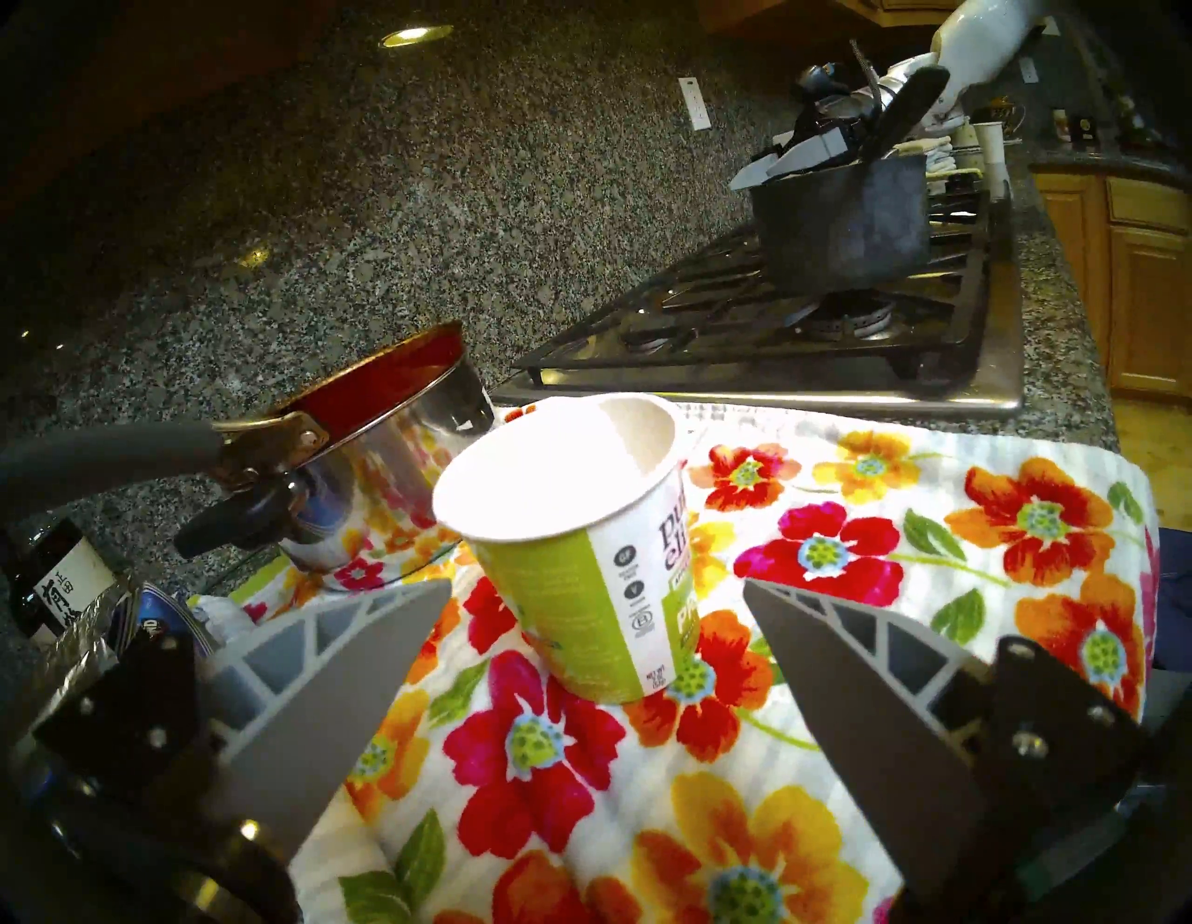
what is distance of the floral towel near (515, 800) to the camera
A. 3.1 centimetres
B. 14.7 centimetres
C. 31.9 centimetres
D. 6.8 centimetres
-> B
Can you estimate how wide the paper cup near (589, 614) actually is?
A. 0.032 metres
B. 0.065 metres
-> B
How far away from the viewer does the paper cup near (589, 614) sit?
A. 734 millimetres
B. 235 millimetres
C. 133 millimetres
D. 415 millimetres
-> C
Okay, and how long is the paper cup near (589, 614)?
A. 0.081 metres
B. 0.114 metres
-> B
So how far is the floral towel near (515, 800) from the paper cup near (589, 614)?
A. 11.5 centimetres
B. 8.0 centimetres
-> B
